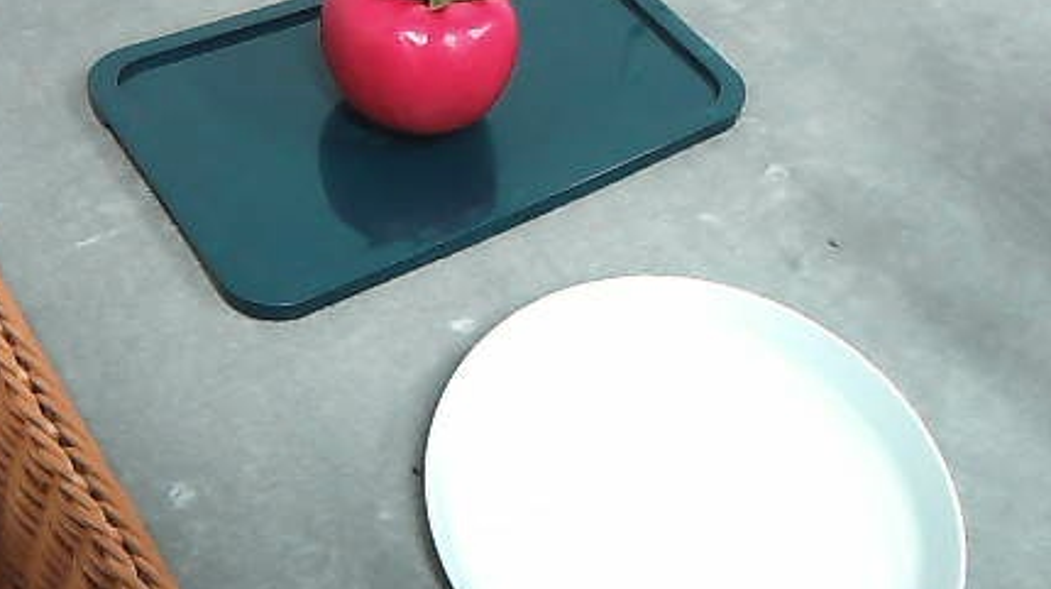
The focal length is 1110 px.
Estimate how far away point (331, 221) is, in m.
0.450
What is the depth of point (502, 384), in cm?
40.5
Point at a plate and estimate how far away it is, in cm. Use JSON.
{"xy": [692, 502], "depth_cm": 39.2}
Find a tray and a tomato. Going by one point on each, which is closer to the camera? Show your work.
Tray: at (595, 86), depth ≈ 51.8 cm
Tomato: at (419, 30), depth ≈ 43.6 cm
Compare the depths: 43.6 < 51.8
Closer to the camera: tomato
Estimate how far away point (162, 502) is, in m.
0.373
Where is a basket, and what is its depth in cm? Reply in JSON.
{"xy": [59, 529], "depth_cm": 30.7}
